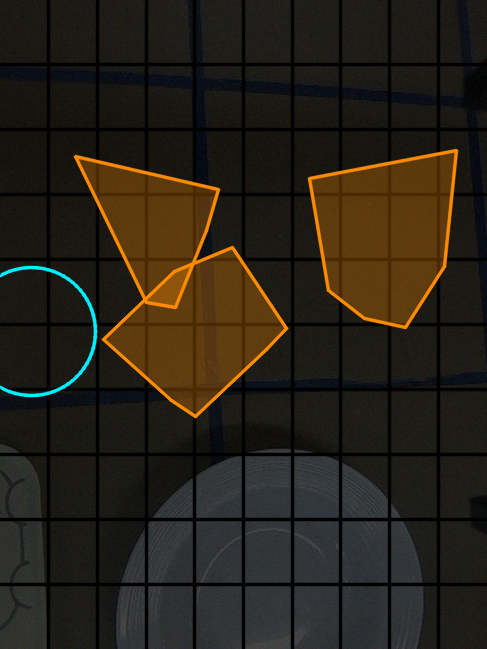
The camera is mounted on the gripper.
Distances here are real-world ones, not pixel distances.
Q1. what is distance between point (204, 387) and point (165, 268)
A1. 0.093 m

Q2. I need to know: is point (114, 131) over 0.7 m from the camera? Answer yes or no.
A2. no

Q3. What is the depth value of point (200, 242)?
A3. 0.481 m

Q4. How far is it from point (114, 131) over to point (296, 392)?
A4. 0.239 m

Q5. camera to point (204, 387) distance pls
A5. 0.469 m

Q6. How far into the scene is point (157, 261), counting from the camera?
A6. 0.472 m

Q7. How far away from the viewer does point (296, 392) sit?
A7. 0.486 m

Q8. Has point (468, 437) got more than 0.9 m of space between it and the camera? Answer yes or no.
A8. no

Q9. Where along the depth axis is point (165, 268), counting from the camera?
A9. 0.473 m

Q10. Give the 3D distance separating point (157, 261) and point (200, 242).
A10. 0.036 m

